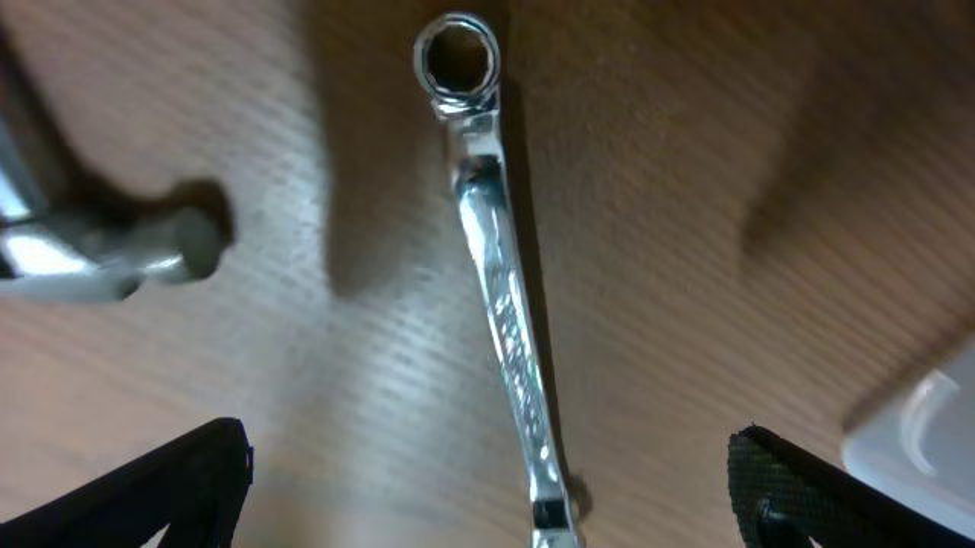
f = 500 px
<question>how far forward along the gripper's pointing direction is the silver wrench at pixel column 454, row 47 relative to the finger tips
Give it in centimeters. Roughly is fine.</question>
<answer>The silver wrench at pixel column 454, row 47 is 3 centimetres ahead.</answer>
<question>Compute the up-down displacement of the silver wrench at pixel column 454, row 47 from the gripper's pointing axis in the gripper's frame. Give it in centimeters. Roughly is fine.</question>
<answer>7 centimetres up in the wrist view.</answer>
